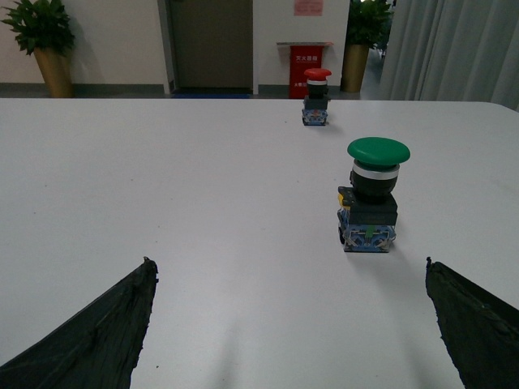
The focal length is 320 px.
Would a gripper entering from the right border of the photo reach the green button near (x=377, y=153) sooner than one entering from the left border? Yes.
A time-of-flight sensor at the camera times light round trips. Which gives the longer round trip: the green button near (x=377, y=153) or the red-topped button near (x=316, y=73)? The red-topped button.
